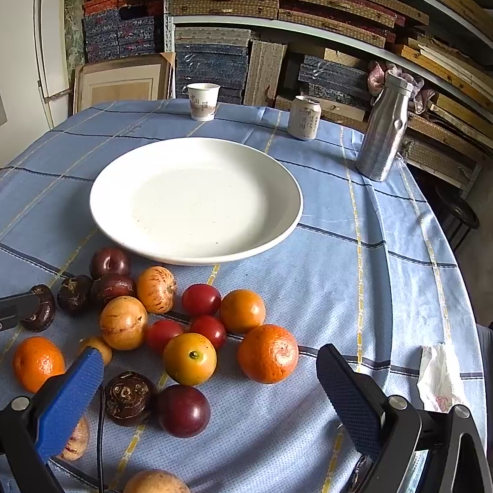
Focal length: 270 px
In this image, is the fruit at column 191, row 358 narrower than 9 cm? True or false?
True.
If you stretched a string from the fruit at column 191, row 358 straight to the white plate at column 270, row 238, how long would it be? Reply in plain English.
The segment joining the fruit at column 191, row 358 and the white plate at column 270, row 238 has a length of 15.1 cm.
